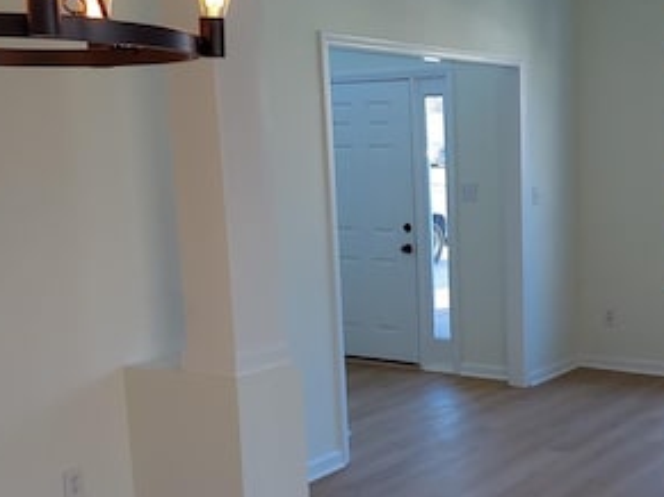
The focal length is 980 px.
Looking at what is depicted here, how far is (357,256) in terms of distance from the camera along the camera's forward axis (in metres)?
7.00

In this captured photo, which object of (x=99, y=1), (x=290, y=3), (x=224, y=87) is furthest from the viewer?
(x=290, y=3)

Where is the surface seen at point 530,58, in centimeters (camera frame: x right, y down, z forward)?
(121, -116, 592)

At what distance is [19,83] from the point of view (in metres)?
3.43

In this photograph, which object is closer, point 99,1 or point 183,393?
point 99,1

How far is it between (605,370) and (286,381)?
3456mm

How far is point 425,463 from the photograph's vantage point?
4.71 meters

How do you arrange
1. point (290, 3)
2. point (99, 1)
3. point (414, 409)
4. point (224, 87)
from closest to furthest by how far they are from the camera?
1. point (99, 1)
2. point (224, 87)
3. point (290, 3)
4. point (414, 409)

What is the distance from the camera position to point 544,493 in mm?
4186

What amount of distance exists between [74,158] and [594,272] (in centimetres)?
394

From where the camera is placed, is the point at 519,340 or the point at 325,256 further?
the point at 519,340

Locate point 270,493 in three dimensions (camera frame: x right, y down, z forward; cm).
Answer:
(-22, 88, 356)

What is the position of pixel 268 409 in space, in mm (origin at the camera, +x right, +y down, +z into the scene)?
(-221, 574, 3547)

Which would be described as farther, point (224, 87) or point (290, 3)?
point (290, 3)

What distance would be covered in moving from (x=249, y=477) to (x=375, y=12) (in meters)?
2.39

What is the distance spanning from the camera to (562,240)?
6.36m

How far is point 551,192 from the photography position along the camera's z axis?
6.21m

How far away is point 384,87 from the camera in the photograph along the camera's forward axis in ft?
21.9

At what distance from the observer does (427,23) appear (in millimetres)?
5115

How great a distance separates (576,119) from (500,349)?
5.27 feet

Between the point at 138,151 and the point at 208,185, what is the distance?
1.43 ft

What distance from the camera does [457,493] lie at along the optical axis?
427cm

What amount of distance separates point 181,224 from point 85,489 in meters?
1.02
